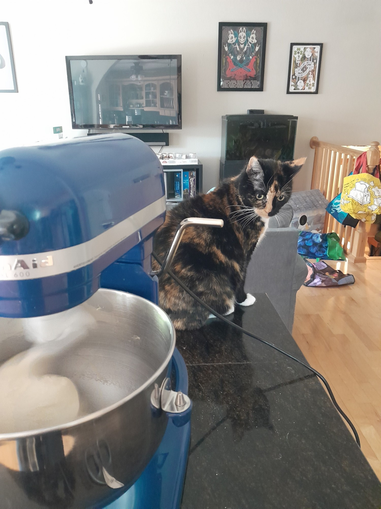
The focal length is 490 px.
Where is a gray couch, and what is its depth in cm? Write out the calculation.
Pixel: (278, 266)
Edge pixels: (286, 203), (288, 329)
Apparent size = √((288 - 286)² + (329 - 203)²) = 126 px
Actual size ≈ 69.0 cm
Depth = focal length · actual size / apparent size = 490 · 69.0 / 126 = 268.3 cm
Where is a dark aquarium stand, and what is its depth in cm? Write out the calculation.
Pixel: (255, 140)
Edge pixels: (221, 151), (295, 126)
Apparent size = √((295 - 221)² + (151 - 126)²) = 78 px
Actual size ≈ 67.7 cm
Depth = focal length · actual size / apparent size = 490 · 67.7 / 78 = 425.3 cm
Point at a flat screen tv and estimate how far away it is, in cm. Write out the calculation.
Pixel: (125, 91)
Edge pixels: (69, 90), (180, 92)
Apparent size = √((180 - 69)² + (92 - 90)²) = 111 px
Actual size ≈ 95.5 cm
Depth = focal length · actual size / apparent size = 490 · 95.5 / 111 = 421.6 cm
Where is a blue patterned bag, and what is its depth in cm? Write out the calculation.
Pixel: (320, 245)
Edge pixels: (297, 241), (343, 250)
Apparent size = √((343 - 297)² + (250 - 241)²) = 47 px
Actual size ≈ 36.9 cm
Depth = focal length · actual size / apparent size = 490 · 36.9 / 47 = 384.7 cm
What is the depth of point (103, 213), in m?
1.21
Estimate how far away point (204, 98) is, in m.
4.40
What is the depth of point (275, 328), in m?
1.67
